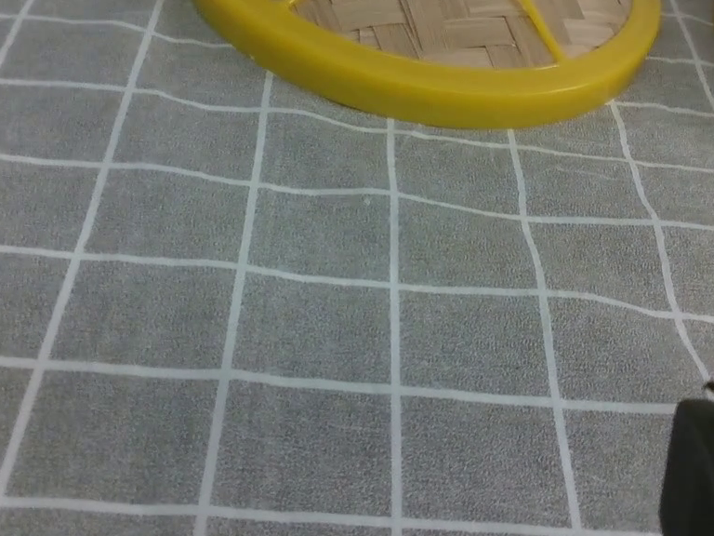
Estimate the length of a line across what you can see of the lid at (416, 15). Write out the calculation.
Actual size ≈ 20.7 cm
Endpoints: (204, 15), (660, 15)
Size in the image = 660 - 204 = 456 px
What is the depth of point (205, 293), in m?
0.251
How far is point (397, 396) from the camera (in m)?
0.239
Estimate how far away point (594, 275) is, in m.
0.287
